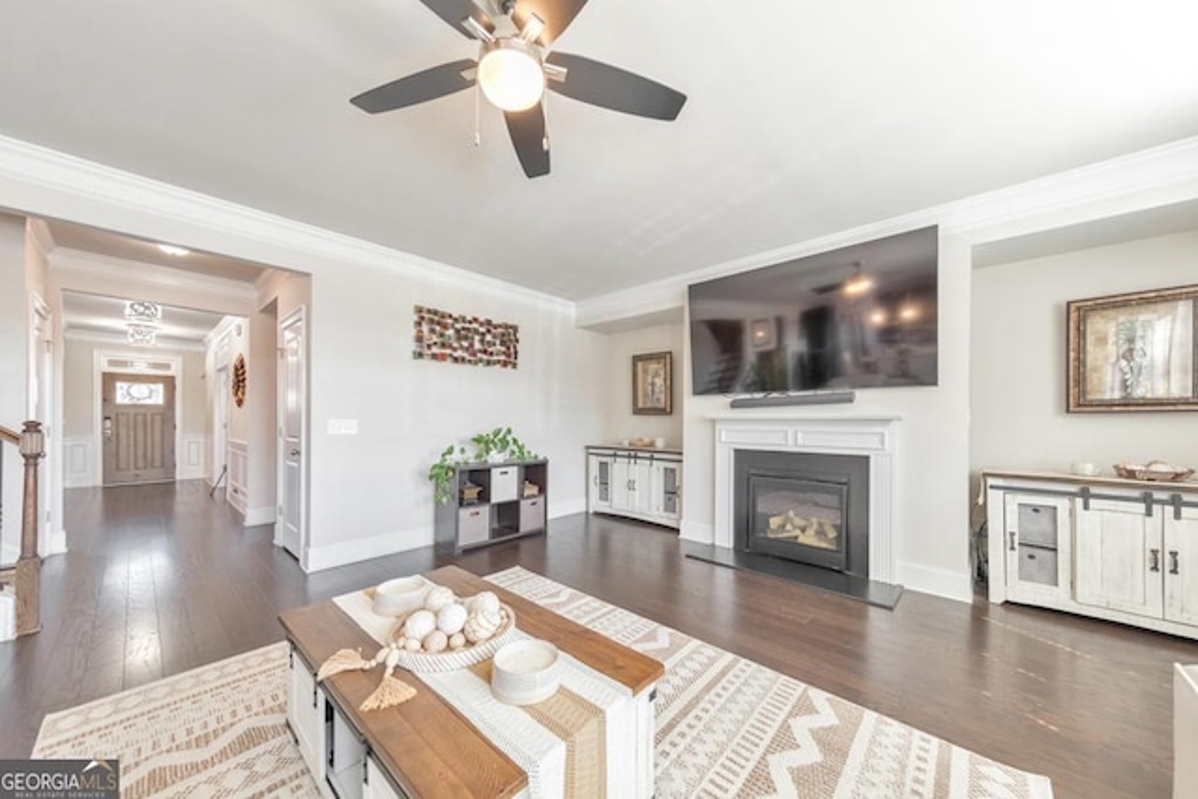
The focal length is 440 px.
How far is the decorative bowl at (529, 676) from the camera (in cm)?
119.8
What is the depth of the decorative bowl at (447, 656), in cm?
132.3
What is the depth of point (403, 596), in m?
1.679
